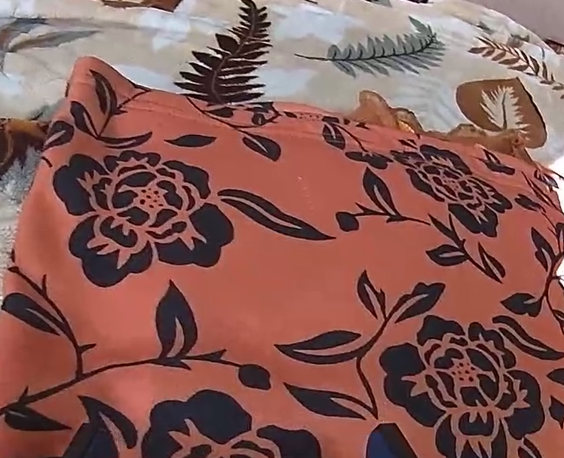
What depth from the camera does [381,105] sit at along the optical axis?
30.4 centimetres

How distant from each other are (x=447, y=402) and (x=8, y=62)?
1.184 feet

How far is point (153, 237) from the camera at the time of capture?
0.577ft

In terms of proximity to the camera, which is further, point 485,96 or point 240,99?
point 485,96

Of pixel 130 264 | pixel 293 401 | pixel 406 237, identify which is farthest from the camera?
pixel 406 237

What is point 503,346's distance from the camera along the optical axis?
0.597 ft

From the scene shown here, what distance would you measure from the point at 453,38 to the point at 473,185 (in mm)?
371

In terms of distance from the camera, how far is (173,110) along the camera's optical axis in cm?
23.8

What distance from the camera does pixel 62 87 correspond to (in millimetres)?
285

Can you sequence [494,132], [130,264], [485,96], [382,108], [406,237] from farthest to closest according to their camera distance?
[485,96], [494,132], [382,108], [406,237], [130,264]

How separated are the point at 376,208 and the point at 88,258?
13.2 centimetres

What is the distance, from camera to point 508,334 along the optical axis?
0.188 m

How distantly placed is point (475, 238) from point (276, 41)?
0.879 ft

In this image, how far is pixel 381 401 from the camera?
0.149 metres

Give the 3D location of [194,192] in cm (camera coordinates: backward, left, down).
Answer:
(-19.5, 3.7, -1.6)

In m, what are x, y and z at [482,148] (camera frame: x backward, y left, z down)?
(-0.312, -0.145, -0.063)

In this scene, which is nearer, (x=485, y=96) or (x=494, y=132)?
(x=494, y=132)

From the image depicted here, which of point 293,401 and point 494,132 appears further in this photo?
point 494,132

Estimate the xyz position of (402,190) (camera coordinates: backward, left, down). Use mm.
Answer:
(-235, -62, -21)

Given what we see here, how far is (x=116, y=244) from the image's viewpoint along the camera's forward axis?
6.72 inches

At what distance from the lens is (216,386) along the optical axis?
141 mm

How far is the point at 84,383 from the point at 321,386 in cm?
7.9

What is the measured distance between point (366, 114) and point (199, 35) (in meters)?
0.168
